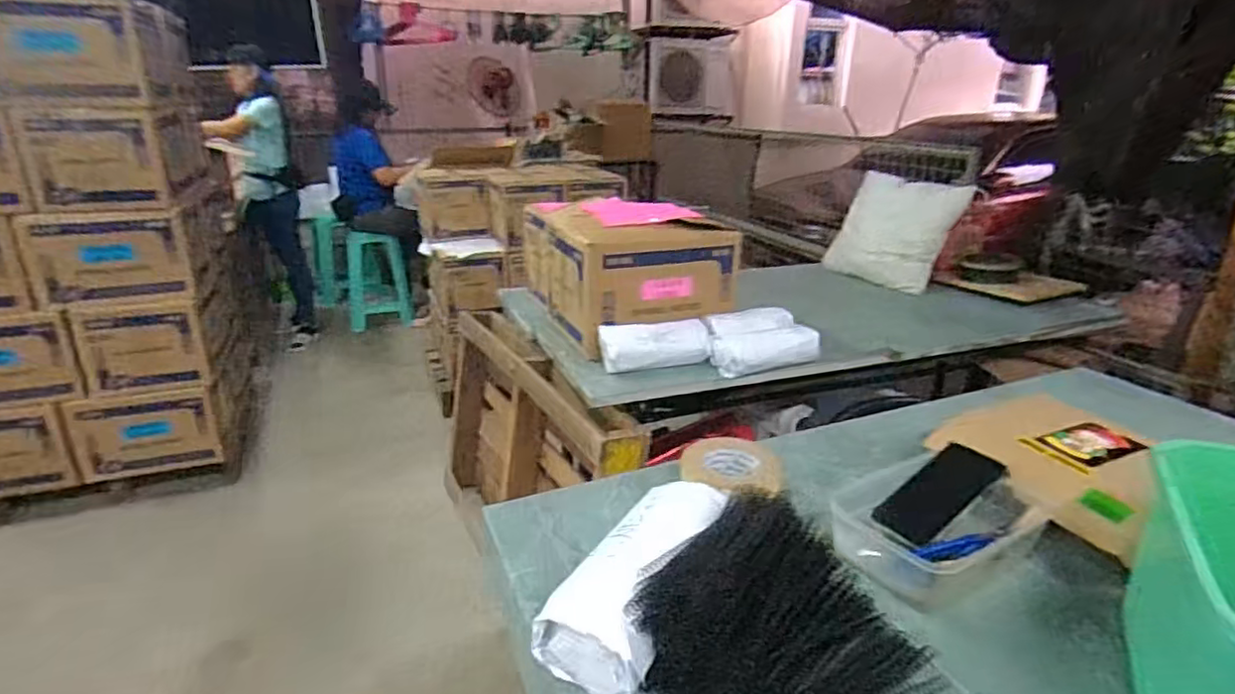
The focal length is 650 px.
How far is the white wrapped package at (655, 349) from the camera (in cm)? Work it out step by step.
Edges: (600, 350), (710, 342)
True span ≈ 26.0 cm
Span in pixels = √((710 - 600)² + (350 - 342)²) = 110 px
Depth = focal length · true span / span in pixels = 650 · 26.0 / 110 = 153.6 cm
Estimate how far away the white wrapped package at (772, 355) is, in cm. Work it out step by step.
Edges: (710, 360), (820, 342)
True span ≈ 26.2 cm
Span in pixels = √((820 - 710)² + (360 - 342)²) = 111 px
Depth = focal length · true span / span in pixels = 650 · 26.2 / 111 = 153.4 cm
